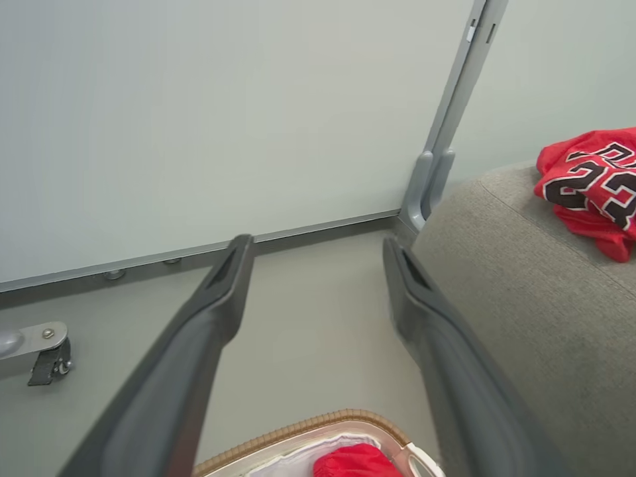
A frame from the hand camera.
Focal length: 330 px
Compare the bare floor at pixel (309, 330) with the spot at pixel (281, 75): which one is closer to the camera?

spot at pixel (281, 75)

